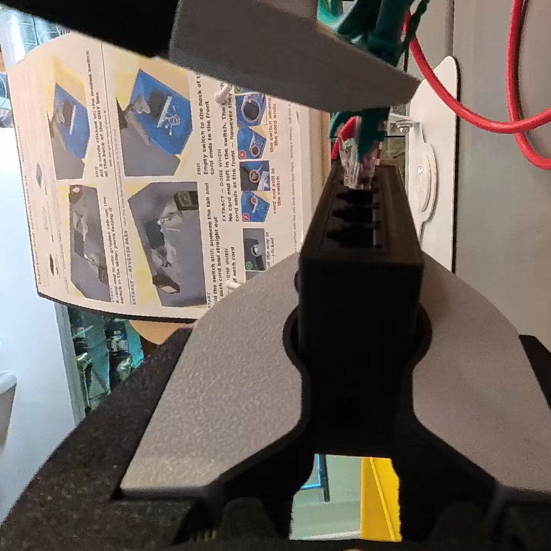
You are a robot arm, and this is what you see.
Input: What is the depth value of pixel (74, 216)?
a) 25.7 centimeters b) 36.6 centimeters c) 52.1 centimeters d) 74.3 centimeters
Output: c
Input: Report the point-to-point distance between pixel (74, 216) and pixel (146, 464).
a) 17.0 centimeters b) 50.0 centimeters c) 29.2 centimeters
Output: b
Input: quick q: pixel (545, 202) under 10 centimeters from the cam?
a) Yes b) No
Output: b
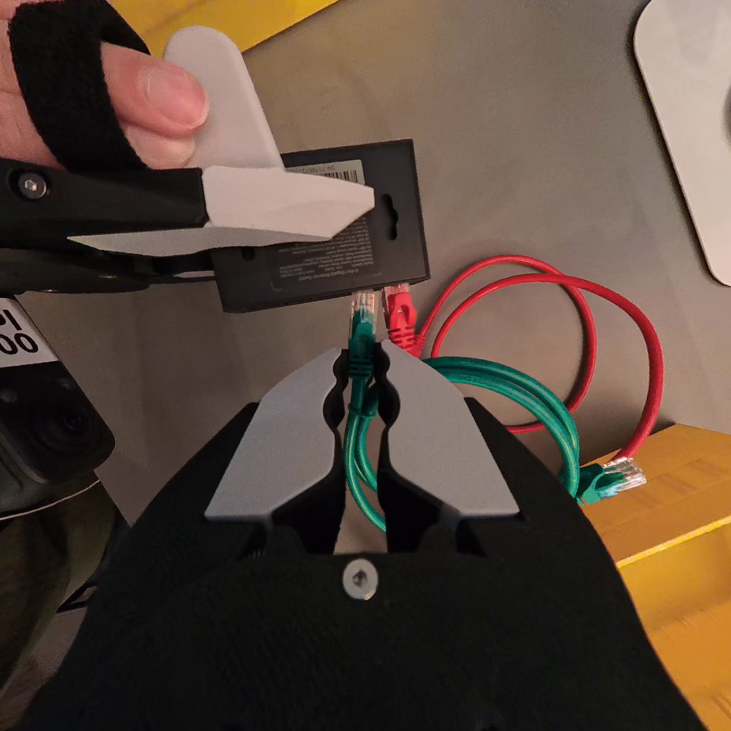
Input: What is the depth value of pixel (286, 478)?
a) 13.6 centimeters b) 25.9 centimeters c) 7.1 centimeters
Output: c
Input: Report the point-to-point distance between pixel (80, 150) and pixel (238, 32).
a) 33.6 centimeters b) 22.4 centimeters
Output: b
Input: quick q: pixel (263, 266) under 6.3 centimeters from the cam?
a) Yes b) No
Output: b
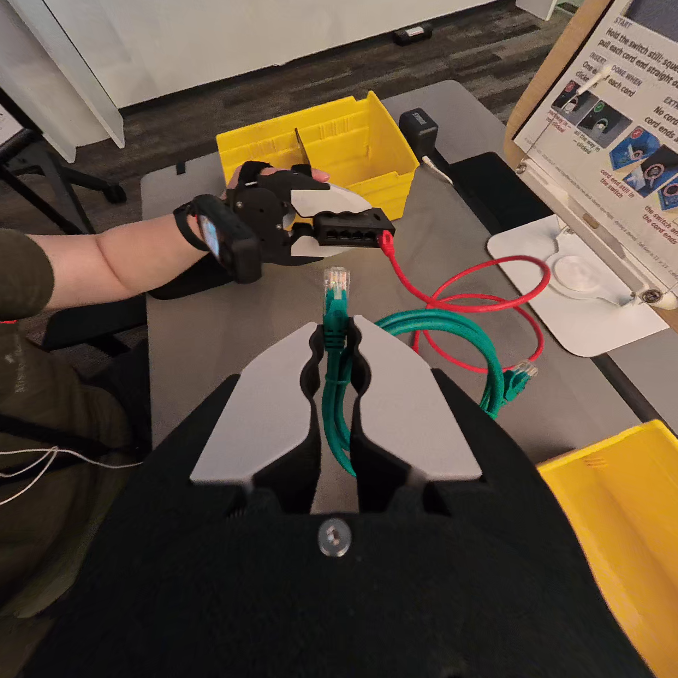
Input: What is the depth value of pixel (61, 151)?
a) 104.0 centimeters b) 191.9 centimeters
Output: b
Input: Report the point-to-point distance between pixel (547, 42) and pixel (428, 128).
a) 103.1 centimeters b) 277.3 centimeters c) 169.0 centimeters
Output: b
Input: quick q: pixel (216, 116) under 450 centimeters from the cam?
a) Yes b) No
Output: a
